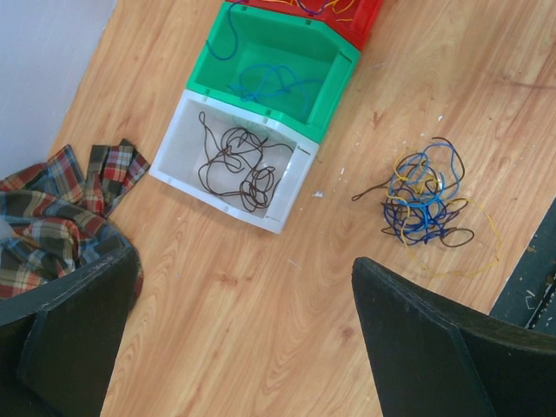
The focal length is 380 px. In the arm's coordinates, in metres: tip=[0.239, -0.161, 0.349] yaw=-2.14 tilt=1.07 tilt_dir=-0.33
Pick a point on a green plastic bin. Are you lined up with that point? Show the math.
Green plastic bin: at (282, 39)
Going straight down, the gripper lands at: (357, 268)
Error right in the image ≈ -0.079 m
Error up in the image ≈ 0.292 m
Image right, in the arm's axes = (cos(yaw), sin(yaw)) = (cos(-2.14), sin(-2.14)) = (-0.539, -0.842)
Image up, in the arm's axes = (-sin(yaw), cos(yaw)) = (0.842, -0.539)
Move = error right * image right + error up * image up = -0.079 * (-0.539, -0.842) + 0.292 * (0.842, -0.539) = (0.288, -0.091) m
New position = tip + move = (0.239, -0.161) + (0.288, -0.091) = (0.527, -0.252) m
Distance to move = sqrt(0.288^2 + (-0.091)^2) = 0.302 m
Lined up (within 0.02 m)? 0.302 >= 0.02, so no
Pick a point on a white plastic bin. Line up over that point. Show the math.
White plastic bin: at (177, 167)
Going straight down, the gripper lands at: (357, 268)
Error right in the image ≈ -0.229 m
Error up in the image ≈ 0.134 m
Image right, in the arm's axes = (cos(yaw), sin(yaw)) = (cos(-2.14), sin(-2.14)) = (-0.539, -0.842)
Image up, in the arm's axes = (-sin(yaw), cos(yaw)) = (0.842, -0.539)
Move = error right * image right + error up * image up = -0.229 * (-0.539, -0.842) + 0.134 * (0.842, -0.539) = (0.236, 0.121) m
New position = tip + move = (0.239, -0.161) + (0.236, 0.121) = (0.475, -0.040) m
Distance to move = sqrt(0.236^2 + 0.121^2) = 0.265 m
Lined up before the move (within 0.02 m)? 0.265 >= 0.02, so no
